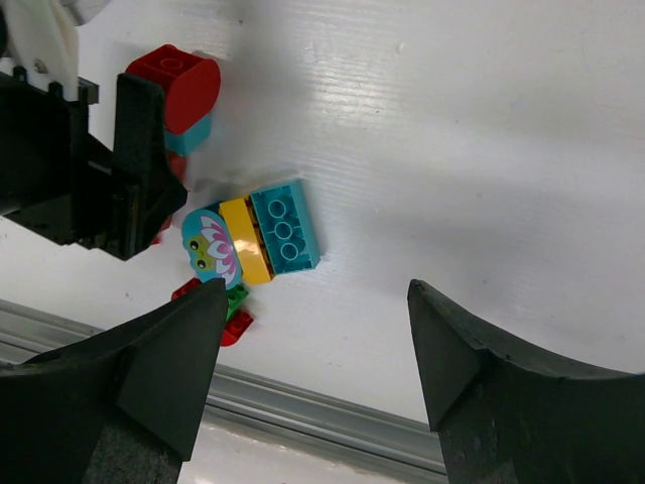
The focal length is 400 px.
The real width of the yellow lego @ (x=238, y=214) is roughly 2.0 centimetres.
